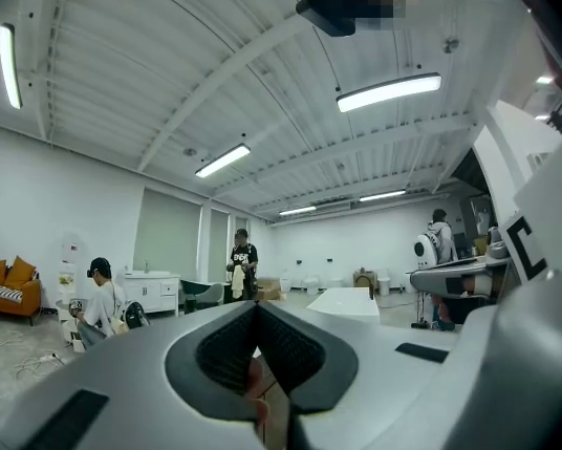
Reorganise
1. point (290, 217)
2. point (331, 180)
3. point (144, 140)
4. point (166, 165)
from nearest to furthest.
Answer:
point (144, 140), point (166, 165), point (331, 180), point (290, 217)

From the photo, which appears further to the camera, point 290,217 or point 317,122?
point 290,217

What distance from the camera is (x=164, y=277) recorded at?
2.179 metres

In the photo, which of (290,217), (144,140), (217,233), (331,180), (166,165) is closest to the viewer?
(144,140)

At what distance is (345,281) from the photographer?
472.6cm

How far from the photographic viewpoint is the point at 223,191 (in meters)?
3.506

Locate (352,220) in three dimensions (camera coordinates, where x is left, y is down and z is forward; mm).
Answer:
(-2281, -128, 4889)

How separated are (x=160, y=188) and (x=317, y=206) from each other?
4075 mm

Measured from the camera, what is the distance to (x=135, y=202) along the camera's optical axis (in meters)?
2.196

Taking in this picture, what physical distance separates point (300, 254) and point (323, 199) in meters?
2.043

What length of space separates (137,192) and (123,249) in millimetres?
1105

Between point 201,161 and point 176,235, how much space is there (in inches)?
67.77

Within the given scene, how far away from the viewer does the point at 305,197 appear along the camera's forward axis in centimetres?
430.0

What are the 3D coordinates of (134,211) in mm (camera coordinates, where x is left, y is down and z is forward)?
(2657, -248, 2171)

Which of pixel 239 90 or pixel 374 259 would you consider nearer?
pixel 239 90

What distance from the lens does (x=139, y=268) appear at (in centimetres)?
219.6

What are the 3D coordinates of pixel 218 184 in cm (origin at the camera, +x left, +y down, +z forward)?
(144.1, -96.4, 342.7)

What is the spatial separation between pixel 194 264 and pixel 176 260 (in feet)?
1.585

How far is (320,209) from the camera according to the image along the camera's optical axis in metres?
5.064

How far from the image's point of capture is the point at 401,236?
13.685ft

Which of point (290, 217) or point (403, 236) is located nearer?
point (403, 236)

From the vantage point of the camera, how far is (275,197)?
4.453m

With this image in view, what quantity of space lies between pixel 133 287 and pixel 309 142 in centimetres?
355.4
